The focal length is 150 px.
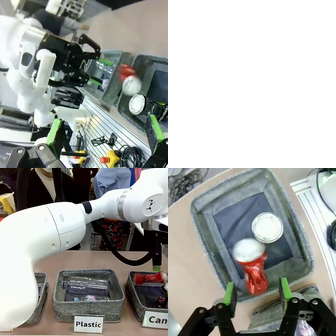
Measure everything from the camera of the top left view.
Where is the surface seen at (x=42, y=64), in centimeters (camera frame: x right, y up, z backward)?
(-8.1, 3.8, -28.5)

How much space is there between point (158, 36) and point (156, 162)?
0.557 m

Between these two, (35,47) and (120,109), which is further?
(120,109)

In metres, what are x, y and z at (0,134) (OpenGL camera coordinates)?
(-2.171, -1.266, -3.327)

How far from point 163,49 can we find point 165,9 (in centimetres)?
18.9

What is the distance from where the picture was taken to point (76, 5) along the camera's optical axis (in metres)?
4.815

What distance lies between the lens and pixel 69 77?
39.9cm

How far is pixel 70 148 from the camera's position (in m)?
1.291

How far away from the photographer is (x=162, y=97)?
0.434 m

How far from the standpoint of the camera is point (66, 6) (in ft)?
15.756

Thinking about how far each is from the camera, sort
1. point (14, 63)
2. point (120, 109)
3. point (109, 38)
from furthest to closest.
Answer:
point (109, 38)
point (120, 109)
point (14, 63)

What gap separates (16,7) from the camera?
4580mm

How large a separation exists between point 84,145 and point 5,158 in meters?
2.904

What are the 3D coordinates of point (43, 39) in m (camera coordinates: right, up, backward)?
(-0.099, 0.105, -0.341)

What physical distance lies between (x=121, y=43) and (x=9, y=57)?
564 millimetres

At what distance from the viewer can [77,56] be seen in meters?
0.373

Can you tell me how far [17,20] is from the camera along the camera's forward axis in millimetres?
346

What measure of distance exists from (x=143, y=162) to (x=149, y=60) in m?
0.439

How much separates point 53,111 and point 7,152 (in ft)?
9.868

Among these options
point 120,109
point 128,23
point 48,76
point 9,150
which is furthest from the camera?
point 9,150

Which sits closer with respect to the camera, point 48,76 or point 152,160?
point 152,160

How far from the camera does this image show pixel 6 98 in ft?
16.792

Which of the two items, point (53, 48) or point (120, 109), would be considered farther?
point (120, 109)
